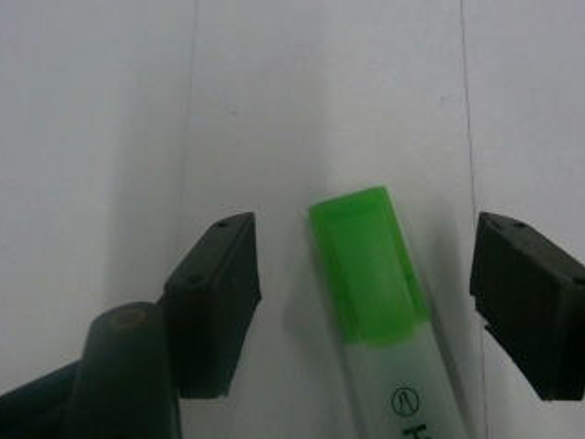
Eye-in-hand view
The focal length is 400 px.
How much distance lies between the highlighter @ x=403, y=388 and the green cap @ x=370, y=273, point to point? Tell me briefly. Answer: It comes to 2.9 cm.
What is the depth value of the green cap? Tell me briefly. Answer: It's about 10.1 cm away.
What is the real-world size of the green cap at its longest? Tell me briefly. Answer: It's 3.9 cm long.
How wide must the gripper open to fit around the green cap? Tell me briefly. Answer: I'd say 2.1 cm.
